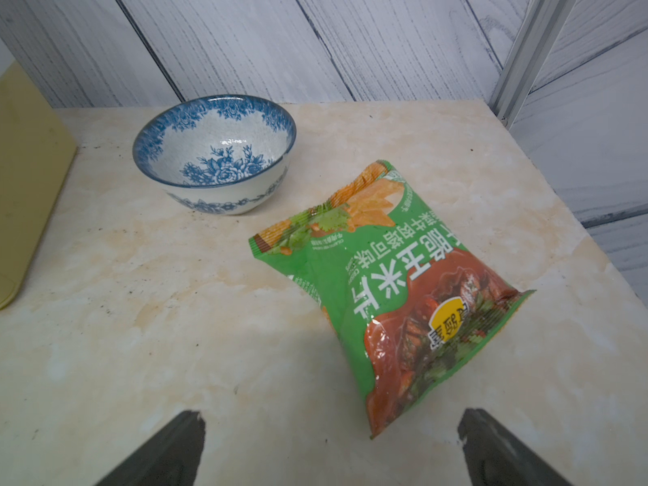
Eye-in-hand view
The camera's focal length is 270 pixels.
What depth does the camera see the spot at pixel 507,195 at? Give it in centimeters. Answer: 25.3 cm.
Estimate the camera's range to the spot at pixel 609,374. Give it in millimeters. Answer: 157 mm.
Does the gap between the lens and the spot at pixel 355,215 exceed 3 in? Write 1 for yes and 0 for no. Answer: 1
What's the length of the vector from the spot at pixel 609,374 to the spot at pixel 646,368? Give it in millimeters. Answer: 26 mm.
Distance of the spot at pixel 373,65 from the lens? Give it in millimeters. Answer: 348 mm.
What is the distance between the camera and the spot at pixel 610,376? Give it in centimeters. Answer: 15.6 cm.
